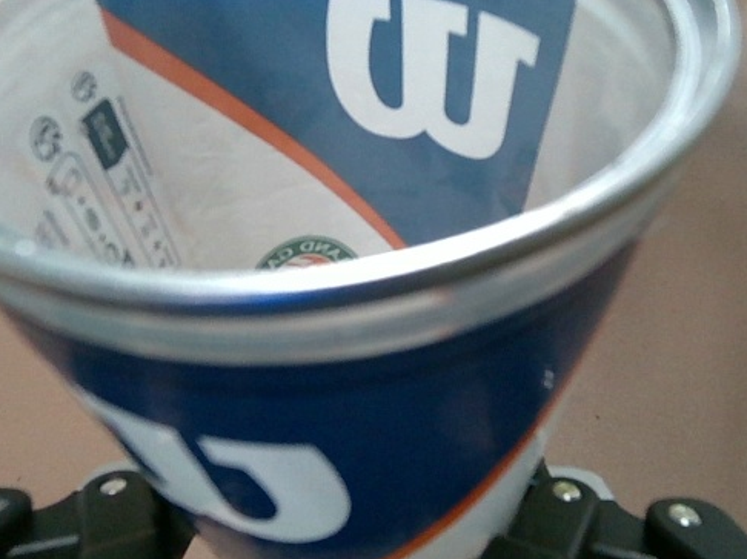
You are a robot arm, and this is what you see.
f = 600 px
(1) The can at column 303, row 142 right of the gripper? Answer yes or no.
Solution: No.
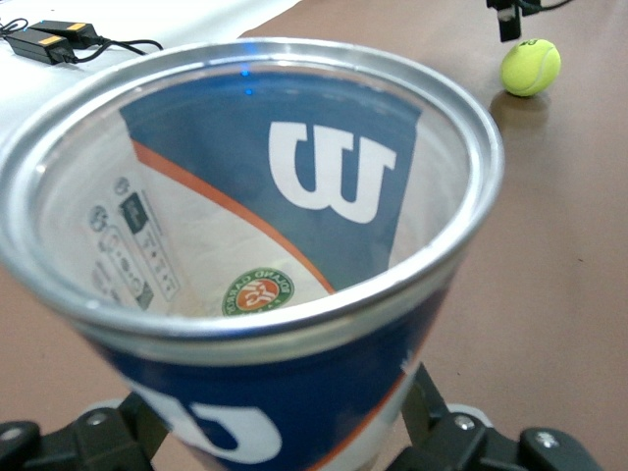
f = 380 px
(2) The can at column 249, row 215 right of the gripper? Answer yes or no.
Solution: No.
